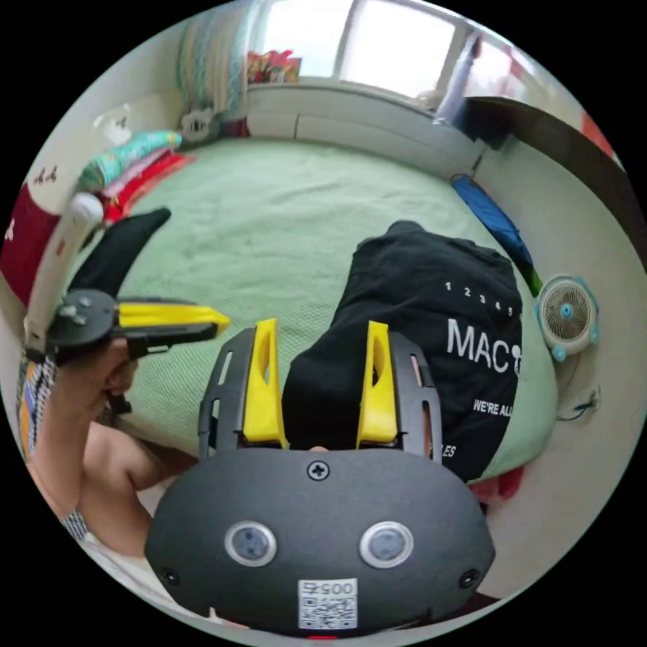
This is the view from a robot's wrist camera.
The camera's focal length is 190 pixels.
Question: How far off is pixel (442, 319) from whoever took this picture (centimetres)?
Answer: 19.3

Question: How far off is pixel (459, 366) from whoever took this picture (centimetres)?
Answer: 17.9

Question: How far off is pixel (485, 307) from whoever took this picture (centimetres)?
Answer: 19.6

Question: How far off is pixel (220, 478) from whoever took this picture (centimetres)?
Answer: 3.9

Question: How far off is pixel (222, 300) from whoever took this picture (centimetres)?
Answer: 29.3

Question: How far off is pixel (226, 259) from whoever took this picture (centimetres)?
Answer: 33.0

